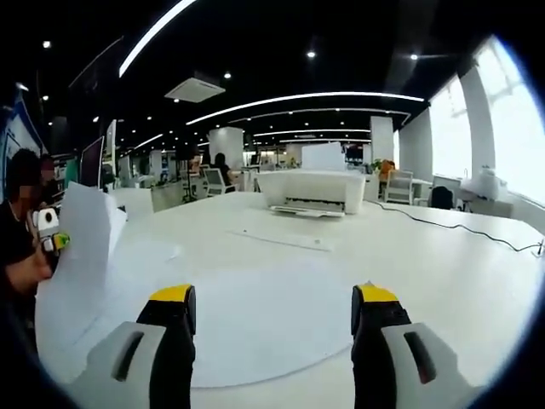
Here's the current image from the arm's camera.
Q: Work out how far the pale sheet near (255, 328) is from the camera's viewpoint. (Unit: m) Answer in JSON.
A: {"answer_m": 0.177}
Q: Find the depth of the spot at pixel (409, 126). (Unit: m) Answer in JSON.
A: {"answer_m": 4.015}
Q: Quick one: depth of the spot at pixel (203, 234)? (Unit: m) Answer in JSON.
A: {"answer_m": 0.472}
Q: In this picture, how far from the camera is the white printer near (311, 192)? (Unit: m) Answer in JSON.
A: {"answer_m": 0.685}
